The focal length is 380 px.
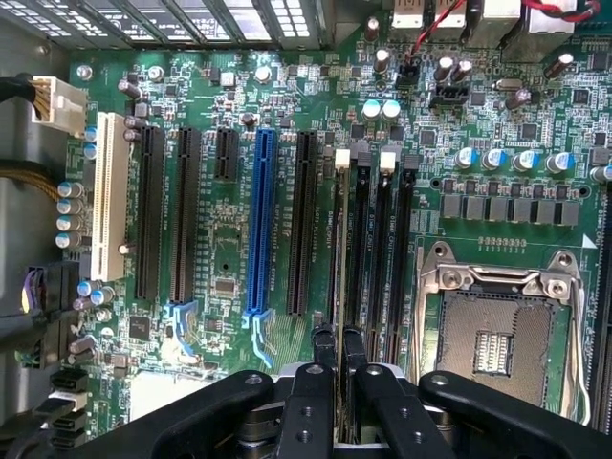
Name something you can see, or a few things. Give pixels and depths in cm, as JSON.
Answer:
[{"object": "ram", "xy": [338, 273], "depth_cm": 18.7}]

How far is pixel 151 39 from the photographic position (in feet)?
0.624

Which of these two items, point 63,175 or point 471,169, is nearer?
point 471,169

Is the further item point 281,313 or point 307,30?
point 281,313

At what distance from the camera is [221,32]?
180mm

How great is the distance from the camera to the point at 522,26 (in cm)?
15.1

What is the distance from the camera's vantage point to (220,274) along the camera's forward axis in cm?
19.8

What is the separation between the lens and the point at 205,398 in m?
0.092

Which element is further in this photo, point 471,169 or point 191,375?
point 191,375

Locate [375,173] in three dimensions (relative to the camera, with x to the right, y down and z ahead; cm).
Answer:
(3.4, -2.9, 18.4)

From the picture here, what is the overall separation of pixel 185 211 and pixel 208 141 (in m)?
0.039

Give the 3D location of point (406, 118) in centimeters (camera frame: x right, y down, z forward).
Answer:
(4.9, -5.6, 18.2)

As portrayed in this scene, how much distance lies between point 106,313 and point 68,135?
0.101 m

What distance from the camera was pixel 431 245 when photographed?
0.181m

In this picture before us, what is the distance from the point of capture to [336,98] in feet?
0.612

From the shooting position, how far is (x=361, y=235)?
18.3 cm

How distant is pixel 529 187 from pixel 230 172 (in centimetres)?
14.3

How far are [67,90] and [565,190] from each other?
0.248m
